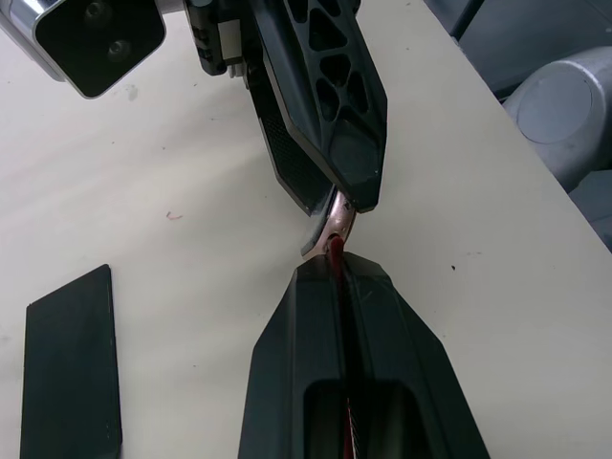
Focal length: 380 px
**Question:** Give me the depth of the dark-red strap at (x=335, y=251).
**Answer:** 9.4 cm, roughly.

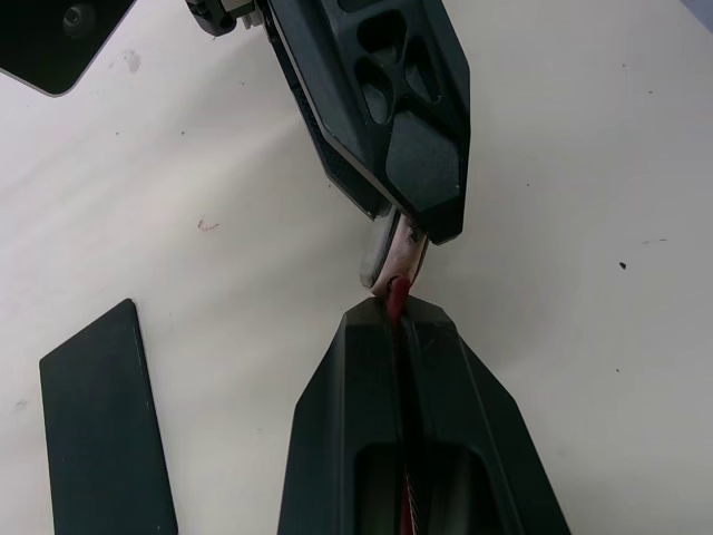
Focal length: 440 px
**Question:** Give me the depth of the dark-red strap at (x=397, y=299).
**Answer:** 8.6 cm, roughly.

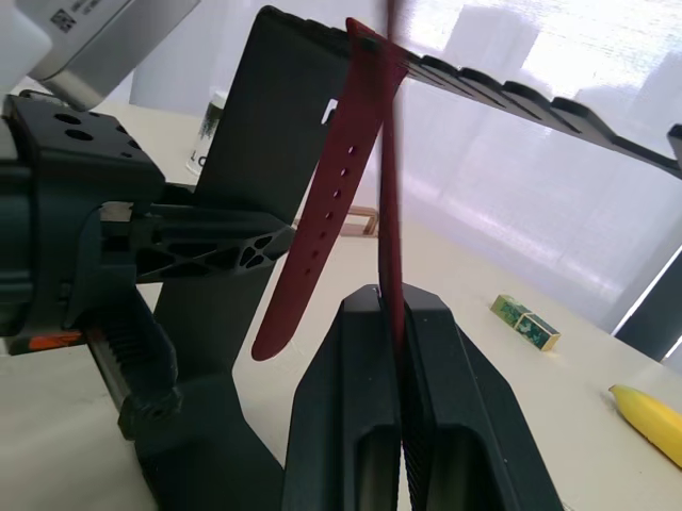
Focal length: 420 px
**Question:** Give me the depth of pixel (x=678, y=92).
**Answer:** 60.0 cm, roughly.

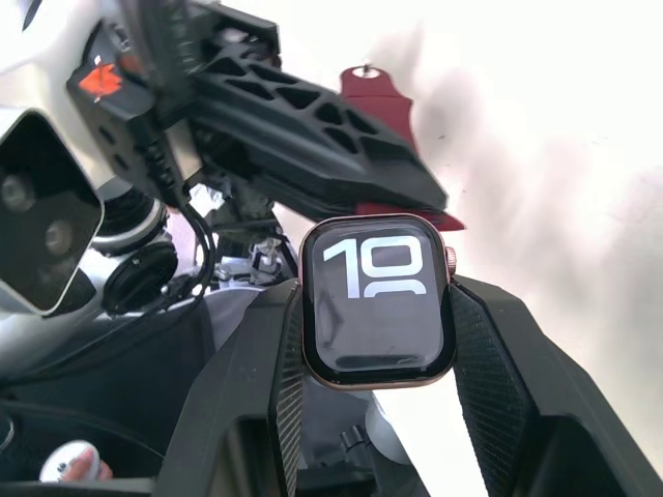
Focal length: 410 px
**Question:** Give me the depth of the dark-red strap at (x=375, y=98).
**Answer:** 13.0 cm, roughly.

